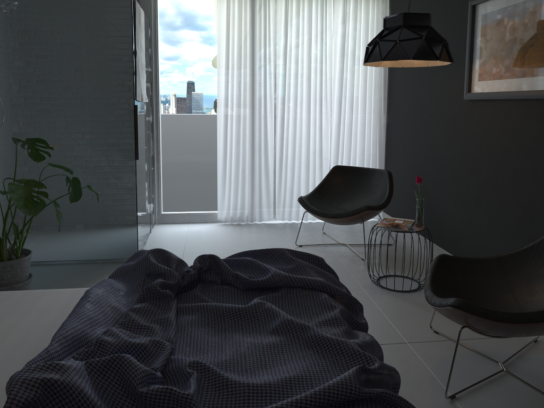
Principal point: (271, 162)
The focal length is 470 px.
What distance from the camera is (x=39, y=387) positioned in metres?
1.02

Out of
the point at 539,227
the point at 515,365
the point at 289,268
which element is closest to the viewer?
the point at 289,268

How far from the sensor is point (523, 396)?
6.89 ft

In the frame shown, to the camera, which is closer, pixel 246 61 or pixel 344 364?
pixel 344 364

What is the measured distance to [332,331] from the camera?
1542 millimetres

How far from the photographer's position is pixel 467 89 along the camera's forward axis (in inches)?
136

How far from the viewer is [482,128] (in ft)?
10.9

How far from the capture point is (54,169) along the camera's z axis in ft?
12.1

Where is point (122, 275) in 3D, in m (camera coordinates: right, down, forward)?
(-0.64, 0.49, 2.01)

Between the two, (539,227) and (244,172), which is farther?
(244,172)

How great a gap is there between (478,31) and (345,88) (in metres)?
1.83

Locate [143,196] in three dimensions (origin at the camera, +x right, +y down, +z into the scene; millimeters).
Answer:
(-1138, 302, 4145)

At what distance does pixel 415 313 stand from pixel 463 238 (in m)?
0.95

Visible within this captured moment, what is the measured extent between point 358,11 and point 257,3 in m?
1.07

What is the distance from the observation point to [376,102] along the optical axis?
5078 mm

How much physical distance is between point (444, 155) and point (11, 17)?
11.6 feet

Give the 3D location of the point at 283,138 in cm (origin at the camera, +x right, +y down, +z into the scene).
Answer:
(13, -25, 503)

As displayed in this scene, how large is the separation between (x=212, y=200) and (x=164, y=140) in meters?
0.82

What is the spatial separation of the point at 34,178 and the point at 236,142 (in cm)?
200

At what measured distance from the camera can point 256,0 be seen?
4.85m

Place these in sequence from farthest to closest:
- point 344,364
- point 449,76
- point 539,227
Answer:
point 449,76 > point 539,227 > point 344,364

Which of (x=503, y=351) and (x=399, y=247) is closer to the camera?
(x=503, y=351)

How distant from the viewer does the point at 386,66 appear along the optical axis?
137 inches
